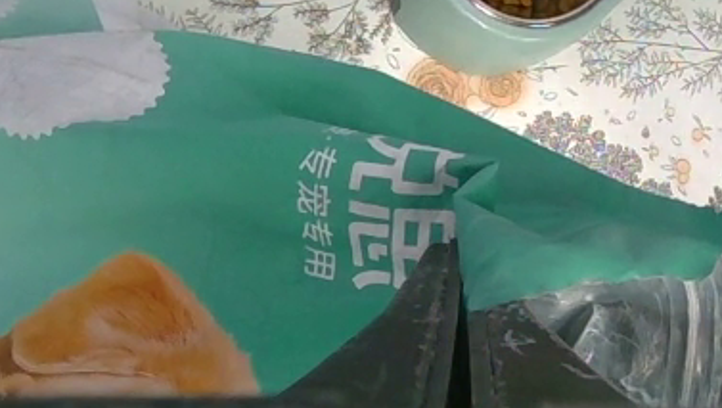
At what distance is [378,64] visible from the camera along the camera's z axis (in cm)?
46.2

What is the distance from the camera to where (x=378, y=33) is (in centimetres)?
46.0

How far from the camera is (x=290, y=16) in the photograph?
447mm

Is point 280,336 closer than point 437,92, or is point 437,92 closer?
point 280,336

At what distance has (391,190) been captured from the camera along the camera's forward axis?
0.167 meters

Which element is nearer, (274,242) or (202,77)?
(274,242)

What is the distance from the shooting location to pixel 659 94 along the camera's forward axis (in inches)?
20.12

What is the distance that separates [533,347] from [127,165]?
0.126 meters

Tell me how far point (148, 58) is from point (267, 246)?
62mm

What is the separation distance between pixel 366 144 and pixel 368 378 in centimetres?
9.1

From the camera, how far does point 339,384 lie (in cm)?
8.6

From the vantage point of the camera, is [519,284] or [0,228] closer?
[519,284]

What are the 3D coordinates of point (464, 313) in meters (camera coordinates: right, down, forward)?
(0.014, 0.014, 0.109)

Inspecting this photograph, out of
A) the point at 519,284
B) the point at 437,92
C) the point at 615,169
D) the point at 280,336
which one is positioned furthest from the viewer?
the point at 615,169

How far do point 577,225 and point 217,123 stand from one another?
0.085 metres

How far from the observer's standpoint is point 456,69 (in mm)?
472

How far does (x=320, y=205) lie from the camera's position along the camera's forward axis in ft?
0.567

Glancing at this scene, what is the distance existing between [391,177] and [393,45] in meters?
0.308

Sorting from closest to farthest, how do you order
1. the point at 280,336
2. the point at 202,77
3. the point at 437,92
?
the point at 280,336 → the point at 202,77 → the point at 437,92

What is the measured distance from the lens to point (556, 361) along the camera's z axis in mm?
90

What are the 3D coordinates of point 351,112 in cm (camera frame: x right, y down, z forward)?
(-0.2, -2.1, 18.9)

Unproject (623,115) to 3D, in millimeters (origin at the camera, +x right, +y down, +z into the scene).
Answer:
(167, -56, 506)

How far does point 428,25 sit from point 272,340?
0.985ft
